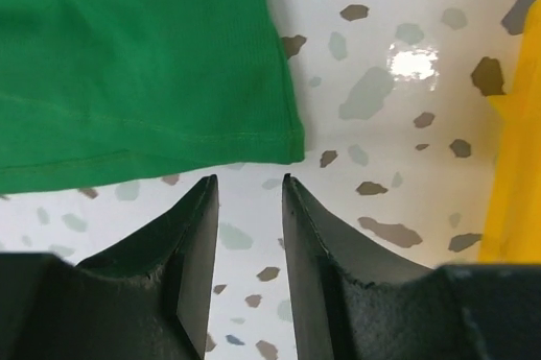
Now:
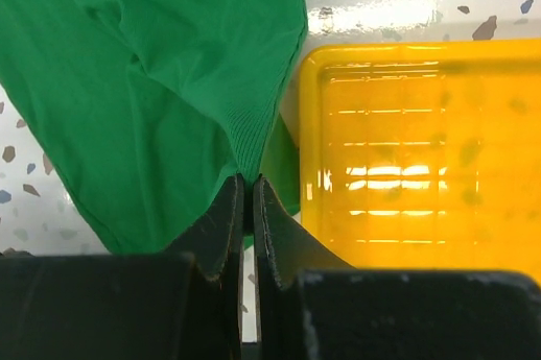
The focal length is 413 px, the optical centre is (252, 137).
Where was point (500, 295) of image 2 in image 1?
on the gripper
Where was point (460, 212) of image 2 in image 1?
out of view
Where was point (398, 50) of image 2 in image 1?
out of view
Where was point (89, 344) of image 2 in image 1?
on the gripper
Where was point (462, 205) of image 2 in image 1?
out of view
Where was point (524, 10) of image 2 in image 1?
out of view
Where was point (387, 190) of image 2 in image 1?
out of view
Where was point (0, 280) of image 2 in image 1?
on the gripper
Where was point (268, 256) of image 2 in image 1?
on the gripper
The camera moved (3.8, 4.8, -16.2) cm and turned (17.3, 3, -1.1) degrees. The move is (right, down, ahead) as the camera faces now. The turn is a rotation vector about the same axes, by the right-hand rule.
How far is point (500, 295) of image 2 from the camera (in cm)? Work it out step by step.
In image 1: it moves with the camera, so can't triangulate
Estimated depth ≈ 3.2 cm
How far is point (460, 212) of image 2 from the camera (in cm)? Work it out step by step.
In image 1: out of view, so can't triangulate
Estimated depth ≈ 31.6 cm
